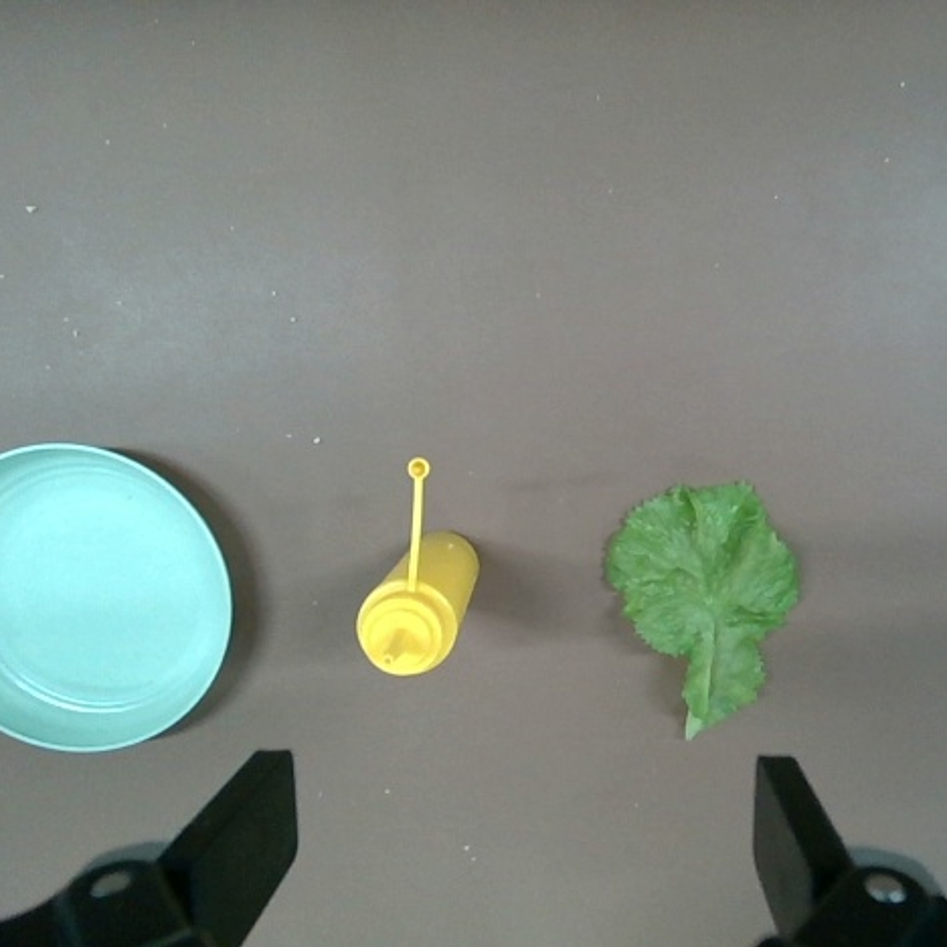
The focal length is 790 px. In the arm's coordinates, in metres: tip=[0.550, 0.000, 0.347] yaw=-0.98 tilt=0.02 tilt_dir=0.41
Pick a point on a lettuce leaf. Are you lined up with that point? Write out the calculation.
Lettuce leaf: pixel (703, 567)
Where the gripper would land: (560, 532)
Offset right in the image ≈ 0.091 m
Offset up in the image ≈ -0.022 m
Image right, in the arm's axes = (cos(yaw), sin(yaw)) = (cos(-0.98), sin(-0.98)) = (0.557, -0.830)
Image up, in the arm's axes = (-sin(yaw), cos(yaw)) = (0.830, 0.557)
Move = offset right × image right + offset up × image up = 0.091 × (0.557, -0.830) + (-0.022) × (0.830, 0.557) = (0.032, -0.088) m
Goal = tip + move = (0.550, 0.000) + (0.032, -0.088) = (0.582, -0.088) m
Distance to move = √(0.032² + (-0.088)²) = 0.094 m
Lined up (within 0.02 m)? 0.094 ≥ 0.02, so no
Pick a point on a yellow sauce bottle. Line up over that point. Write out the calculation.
Yellow sauce bottle: pixel (409, 618)
Where the gripper would land: (560, 532)
Offset right in the image ≈ -0.066 m
Offset up in the image ≈ -0.016 m
Image right, in the arm's axes = (cos(yaw), sin(yaw)) = (cos(-0.98), sin(-0.98)) = (0.557, -0.830)
Image up, in the arm's axes = (-sin(yaw), cos(yaw)) = (0.830, 0.557)
Move = offset right × image right + offset up × image up = -0.066 × (0.557, -0.830) + (-0.016) × (0.830, 0.557) = (-0.050, 0.046) m
Goal = tip + move = (0.550, 0.000) + (-0.050, 0.046) = (0.500, 0.046) m
Distance to move = √((-0.050)² + 0.046²) = 0.068 m
Already lined up (within 0.02 m)? 0.068 ≥ 0.02, so no
